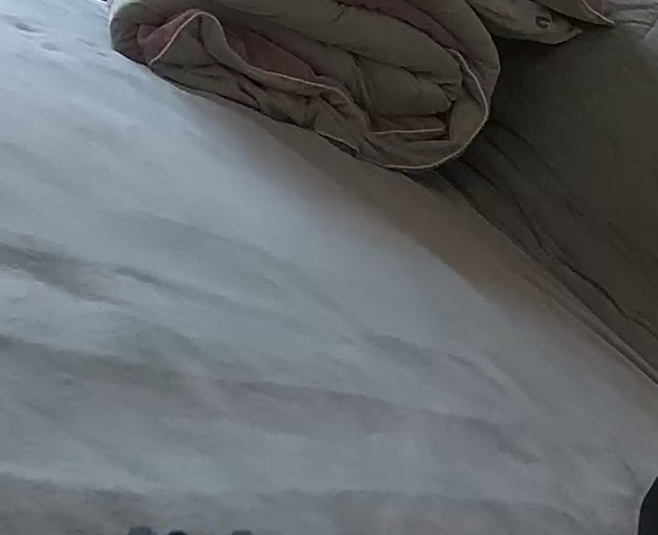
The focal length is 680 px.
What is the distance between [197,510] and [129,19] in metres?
0.669

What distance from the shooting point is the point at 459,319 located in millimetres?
456

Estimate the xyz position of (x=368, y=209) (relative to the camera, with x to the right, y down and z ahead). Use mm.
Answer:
(35, -51, 590)

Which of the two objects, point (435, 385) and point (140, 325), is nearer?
point (140, 325)

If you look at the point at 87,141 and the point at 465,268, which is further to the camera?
the point at 465,268

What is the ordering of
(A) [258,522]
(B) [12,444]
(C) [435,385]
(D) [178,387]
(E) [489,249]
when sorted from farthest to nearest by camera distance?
(E) [489,249]
(C) [435,385]
(D) [178,387]
(A) [258,522]
(B) [12,444]

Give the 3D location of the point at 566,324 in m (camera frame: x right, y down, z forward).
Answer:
(0.228, 0.046, 0.620)

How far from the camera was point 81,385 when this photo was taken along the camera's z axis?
0.629 feet

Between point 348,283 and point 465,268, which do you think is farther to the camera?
point 465,268

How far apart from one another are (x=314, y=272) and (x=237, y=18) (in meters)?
0.456

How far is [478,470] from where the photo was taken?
0.289 meters

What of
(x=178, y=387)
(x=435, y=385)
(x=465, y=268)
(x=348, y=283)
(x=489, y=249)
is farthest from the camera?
(x=489, y=249)

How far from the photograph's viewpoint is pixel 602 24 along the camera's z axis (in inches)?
36.61

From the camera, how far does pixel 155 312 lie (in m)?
0.253

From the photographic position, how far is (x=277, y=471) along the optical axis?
0.208m

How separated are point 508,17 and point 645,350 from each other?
486 millimetres

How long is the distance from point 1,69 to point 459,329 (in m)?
0.370

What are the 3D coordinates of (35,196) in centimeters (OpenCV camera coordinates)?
(-13.1, -3.6, 28.8)

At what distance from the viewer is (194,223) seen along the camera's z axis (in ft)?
1.159

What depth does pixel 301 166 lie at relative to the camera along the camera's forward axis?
603mm

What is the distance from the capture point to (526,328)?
535mm

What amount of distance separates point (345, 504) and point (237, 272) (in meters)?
0.146

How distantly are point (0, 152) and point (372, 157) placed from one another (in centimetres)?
57.4
